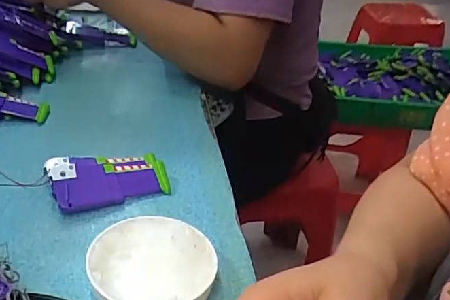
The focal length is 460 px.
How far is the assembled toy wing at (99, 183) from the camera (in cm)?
48.7
